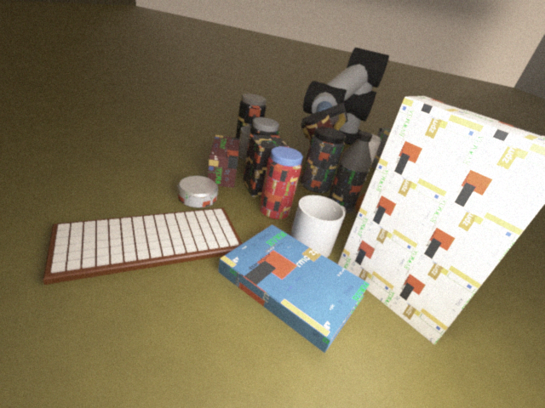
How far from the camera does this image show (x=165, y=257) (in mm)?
509

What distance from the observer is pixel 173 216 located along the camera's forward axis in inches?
23.54

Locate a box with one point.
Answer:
(443, 210)

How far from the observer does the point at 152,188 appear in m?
0.696

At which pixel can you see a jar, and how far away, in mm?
(323,159), 758 mm

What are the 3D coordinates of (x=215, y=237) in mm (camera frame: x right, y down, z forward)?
(-105, 62, 573)

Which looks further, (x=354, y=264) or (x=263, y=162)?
(x=263, y=162)

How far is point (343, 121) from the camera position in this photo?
87.5cm

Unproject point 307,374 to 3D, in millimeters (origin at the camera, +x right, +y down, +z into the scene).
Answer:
(46, 220, 403)

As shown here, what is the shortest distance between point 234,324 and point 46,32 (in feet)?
7.475

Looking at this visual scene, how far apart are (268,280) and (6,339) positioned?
33.3 centimetres

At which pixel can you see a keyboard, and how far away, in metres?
[136, 243], 0.522 metres

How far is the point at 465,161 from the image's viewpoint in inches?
15.19

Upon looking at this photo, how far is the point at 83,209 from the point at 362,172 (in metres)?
0.574

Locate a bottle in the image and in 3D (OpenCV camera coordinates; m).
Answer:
(352,172), at (0.177, -0.069, 0.696)

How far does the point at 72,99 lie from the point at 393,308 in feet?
3.764

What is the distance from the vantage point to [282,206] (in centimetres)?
65.6

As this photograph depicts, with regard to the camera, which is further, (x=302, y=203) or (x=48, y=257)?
(x=302, y=203)

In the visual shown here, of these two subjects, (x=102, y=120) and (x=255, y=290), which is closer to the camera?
(x=255, y=290)

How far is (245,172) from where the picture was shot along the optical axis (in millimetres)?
767

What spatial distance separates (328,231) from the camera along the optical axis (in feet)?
1.831
